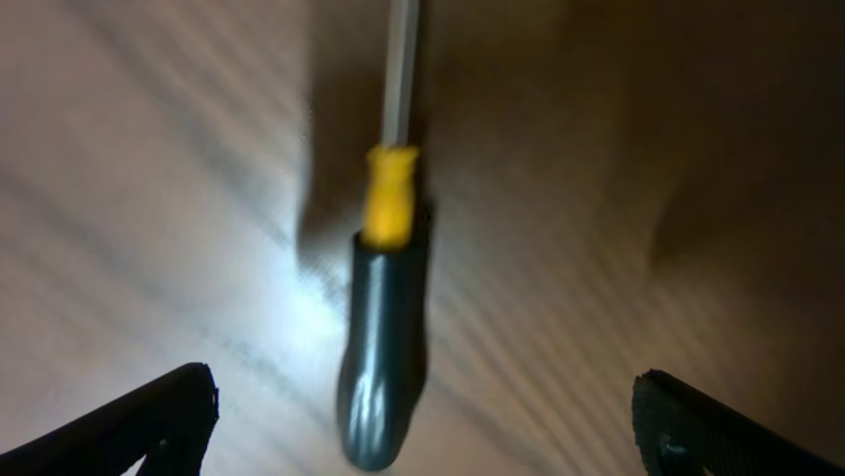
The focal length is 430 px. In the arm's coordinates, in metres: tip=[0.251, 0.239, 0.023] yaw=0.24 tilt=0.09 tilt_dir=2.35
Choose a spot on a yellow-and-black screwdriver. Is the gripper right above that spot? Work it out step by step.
Yellow-and-black screwdriver: at (383, 368)
Where the gripper would land: (428, 313)
Offset right in the picture ~ -0.012 m
Offset up in the picture ~ -0.011 m
Picture right, in the arm's axes = (cos(yaw), sin(yaw)) = (cos(0.24), sin(0.24)) = (0.971, 0.238)
Picture up, in the arm's axes = (-sin(yaw), cos(yaw)) = (-0.238, 0.971)
Move = offset right * picture right + offset up * picture up = -0.012 * (0.971, 0.238) + (-0.011) * (-0.238, 0.971) = (-0.009, -0.014) m
Goal = tip + move = (0.251, 0.239) + (-0.009, -0.014) = (0.242, 0.225) m
Length of the move = sqrt((-0.009)**2 + (-0.014)**2) = 0.017 m
Lined up (within 0.02 m)? 0.017 < 0.02, so yes
